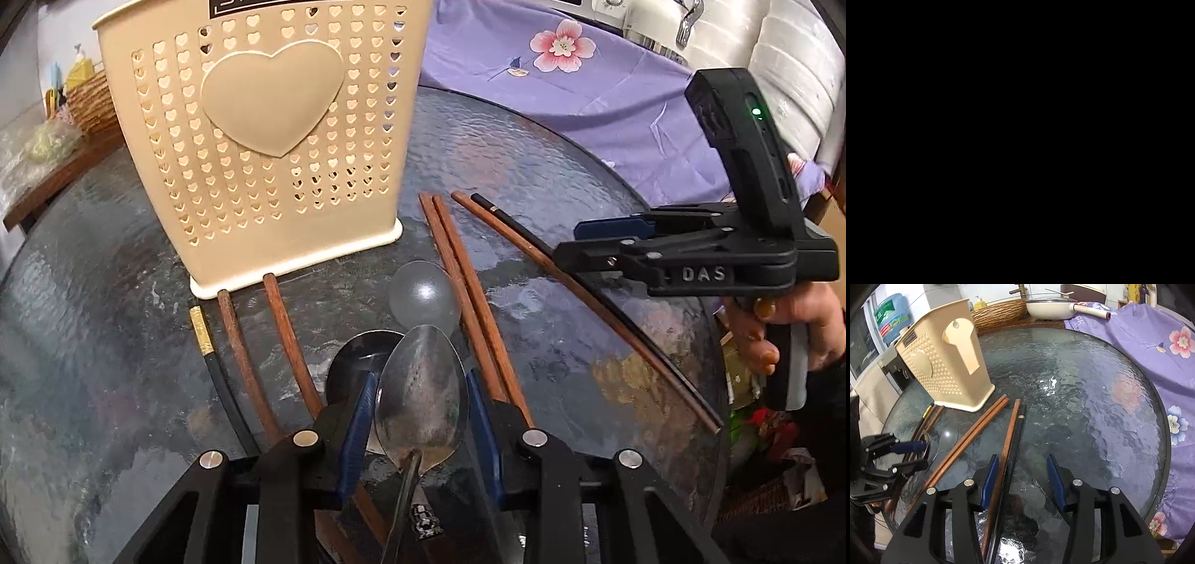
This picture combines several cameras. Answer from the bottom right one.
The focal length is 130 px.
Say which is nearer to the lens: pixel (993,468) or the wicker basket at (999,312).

pixel (993,468)

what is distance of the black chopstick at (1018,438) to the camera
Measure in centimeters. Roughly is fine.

15 centimeters

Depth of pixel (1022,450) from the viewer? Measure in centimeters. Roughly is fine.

15 centimeters

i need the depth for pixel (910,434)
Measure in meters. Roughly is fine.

0.20 meters

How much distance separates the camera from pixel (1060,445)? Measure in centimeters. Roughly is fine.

14 centimeters

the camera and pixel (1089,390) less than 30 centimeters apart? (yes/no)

yes

